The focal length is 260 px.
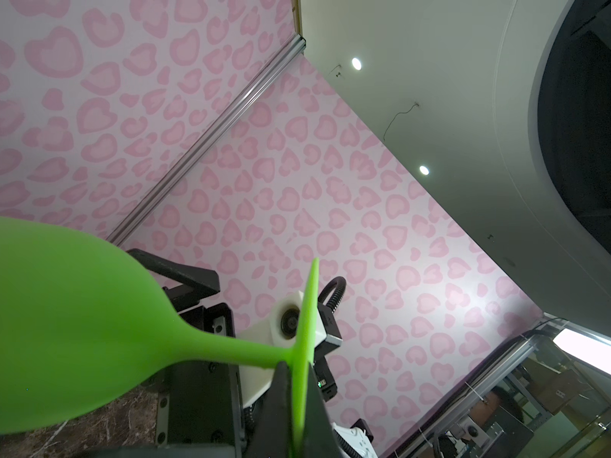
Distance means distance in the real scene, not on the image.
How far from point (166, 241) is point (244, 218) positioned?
0.856 ft

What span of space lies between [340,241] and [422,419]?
0.542 metres

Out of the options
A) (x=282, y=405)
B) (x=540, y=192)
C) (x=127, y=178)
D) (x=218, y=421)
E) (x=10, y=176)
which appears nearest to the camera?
(x=282, y=405)

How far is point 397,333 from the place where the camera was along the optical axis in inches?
31.00

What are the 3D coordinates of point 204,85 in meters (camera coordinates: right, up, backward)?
(-0.252, 0.332, -0.619)

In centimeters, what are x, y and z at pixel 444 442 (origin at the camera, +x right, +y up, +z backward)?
(38.7, -55.9, -74.0)

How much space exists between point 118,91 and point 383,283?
0.780 metres

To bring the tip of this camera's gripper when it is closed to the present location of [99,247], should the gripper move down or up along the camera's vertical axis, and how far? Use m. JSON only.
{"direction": "up", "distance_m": 0.044}

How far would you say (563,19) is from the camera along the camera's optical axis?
4.122 feet

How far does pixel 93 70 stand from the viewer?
0.404 meters

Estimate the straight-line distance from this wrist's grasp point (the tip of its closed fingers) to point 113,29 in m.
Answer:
0.541

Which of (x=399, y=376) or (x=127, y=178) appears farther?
(x=399, y=376)

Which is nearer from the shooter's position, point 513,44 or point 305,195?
point 305,195

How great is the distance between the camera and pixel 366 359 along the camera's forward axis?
791mm

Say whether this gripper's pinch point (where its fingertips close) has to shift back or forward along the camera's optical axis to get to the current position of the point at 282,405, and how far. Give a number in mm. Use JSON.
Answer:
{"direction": "back", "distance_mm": 23}

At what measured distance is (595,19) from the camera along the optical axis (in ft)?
4.858

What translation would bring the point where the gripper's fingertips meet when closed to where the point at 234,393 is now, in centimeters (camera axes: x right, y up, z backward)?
(-4.5, -5.9, -8.7)

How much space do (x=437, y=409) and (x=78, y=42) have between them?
111.0cm

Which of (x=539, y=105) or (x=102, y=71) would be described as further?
(x=539, y=105)

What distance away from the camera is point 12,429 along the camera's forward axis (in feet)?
0.262

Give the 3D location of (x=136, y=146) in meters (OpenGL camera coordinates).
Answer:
(-0.404, 0.184, -0.586)

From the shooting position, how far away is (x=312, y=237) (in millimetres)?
793

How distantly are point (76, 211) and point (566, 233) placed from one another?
2.988 meters

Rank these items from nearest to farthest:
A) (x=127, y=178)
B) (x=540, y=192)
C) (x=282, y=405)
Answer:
(x=282, y=405), (x=127, y=178), (x=540, y=192)

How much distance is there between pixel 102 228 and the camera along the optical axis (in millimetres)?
705

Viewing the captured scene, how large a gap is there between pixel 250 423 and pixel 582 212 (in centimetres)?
273.8

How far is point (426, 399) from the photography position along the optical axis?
2.548ft
